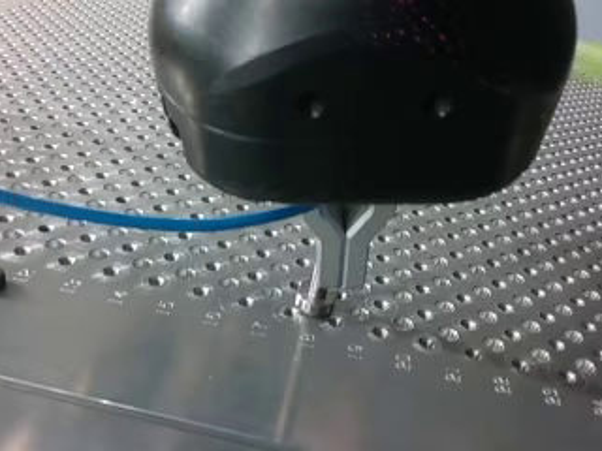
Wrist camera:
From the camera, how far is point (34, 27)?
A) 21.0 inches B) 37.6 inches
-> A)
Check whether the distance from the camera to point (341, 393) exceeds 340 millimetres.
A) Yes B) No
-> B)
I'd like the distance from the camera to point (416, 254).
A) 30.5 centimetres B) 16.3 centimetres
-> A)
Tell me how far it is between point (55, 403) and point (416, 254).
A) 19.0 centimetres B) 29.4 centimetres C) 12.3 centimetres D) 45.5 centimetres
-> A)
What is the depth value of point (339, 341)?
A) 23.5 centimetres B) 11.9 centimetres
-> A)
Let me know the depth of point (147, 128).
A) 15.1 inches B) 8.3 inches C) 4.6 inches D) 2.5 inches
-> A)
